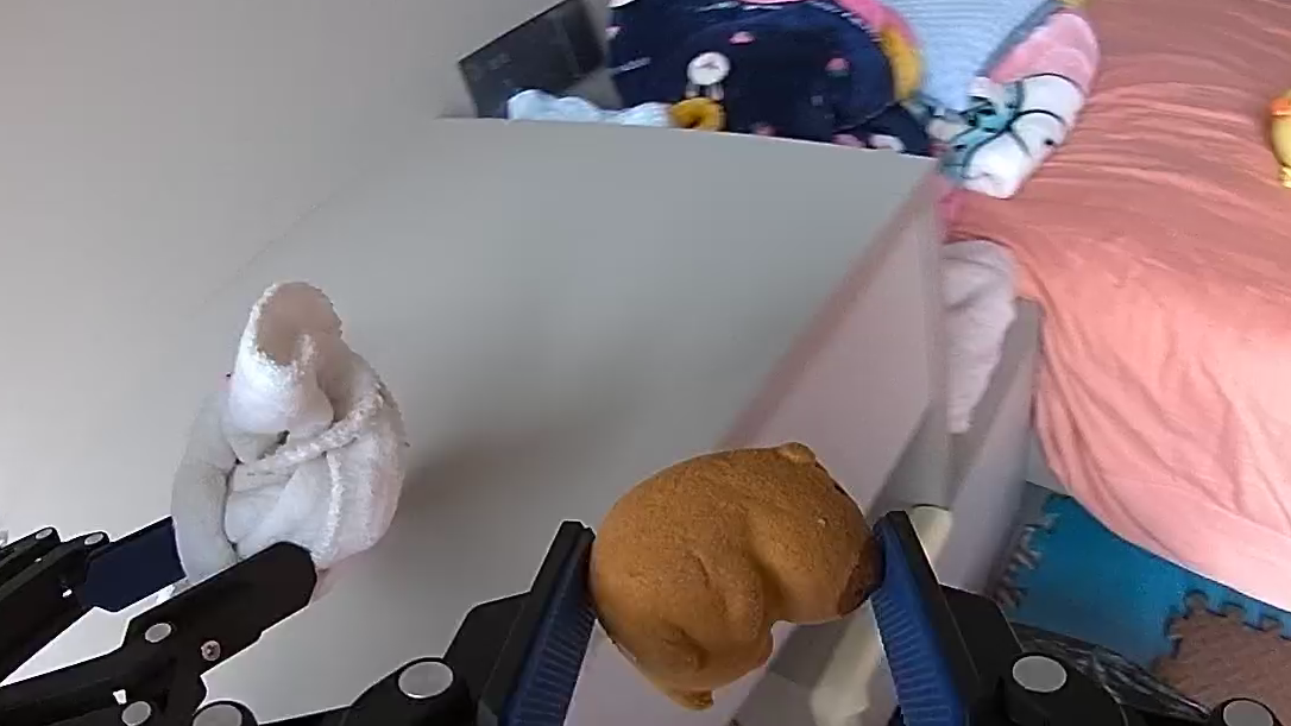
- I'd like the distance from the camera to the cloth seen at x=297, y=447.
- 148 mm from the camera.
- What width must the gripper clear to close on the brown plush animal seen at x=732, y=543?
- Something like 42 mm.
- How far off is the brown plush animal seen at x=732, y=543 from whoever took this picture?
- Estimated at 106 mm.
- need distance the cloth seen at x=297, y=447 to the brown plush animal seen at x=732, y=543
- The distance is about 110 mm.
